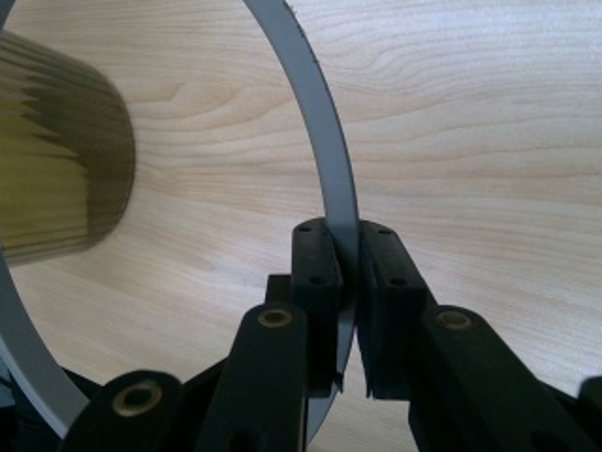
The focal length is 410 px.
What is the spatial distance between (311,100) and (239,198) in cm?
21.4

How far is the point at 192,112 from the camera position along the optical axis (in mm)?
306

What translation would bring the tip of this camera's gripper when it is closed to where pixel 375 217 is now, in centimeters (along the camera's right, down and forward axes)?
(3.6, -1.2, 14.3)

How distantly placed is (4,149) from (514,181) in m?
0.30

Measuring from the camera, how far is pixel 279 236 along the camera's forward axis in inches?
11.20

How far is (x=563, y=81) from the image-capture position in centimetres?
20.9

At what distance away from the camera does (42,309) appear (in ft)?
1.31

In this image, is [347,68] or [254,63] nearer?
[347,68]

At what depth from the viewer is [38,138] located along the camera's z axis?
0.887 ft

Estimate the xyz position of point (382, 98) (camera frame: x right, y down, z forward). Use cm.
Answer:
(5.0, -7.7, 24.8)

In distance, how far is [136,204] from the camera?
1.110ft

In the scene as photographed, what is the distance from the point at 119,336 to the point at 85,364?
0.06 meters

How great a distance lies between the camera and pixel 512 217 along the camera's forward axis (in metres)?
0.22

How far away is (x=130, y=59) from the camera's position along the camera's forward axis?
1.074 ft

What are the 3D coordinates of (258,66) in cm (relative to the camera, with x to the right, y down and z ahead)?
(-2.9, -10.9, 28.1)

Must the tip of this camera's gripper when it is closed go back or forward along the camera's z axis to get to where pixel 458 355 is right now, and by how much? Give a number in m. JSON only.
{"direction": "back", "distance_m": 0.052}

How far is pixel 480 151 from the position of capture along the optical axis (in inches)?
8.96

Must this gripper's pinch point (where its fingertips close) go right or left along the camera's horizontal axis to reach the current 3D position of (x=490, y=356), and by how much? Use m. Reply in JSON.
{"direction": "right", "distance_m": 0.018}

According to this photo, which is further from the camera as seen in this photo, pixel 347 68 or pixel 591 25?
pixel 347 68

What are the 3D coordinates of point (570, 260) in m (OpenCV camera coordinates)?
(0.143, 0.018, 0.213)

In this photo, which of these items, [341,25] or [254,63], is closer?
[341,25]

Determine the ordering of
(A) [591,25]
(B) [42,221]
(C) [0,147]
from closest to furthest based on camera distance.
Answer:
(A) [591,25]
(C) [0,147]
(B) [42,221]

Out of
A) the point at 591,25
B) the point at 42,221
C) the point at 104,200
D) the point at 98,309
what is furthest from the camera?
the point at 98,309

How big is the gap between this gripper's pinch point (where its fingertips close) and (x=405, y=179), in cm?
14.8

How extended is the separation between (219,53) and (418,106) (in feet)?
0.49

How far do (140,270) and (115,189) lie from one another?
6.9cm

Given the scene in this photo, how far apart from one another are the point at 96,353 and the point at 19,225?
0.516 ft
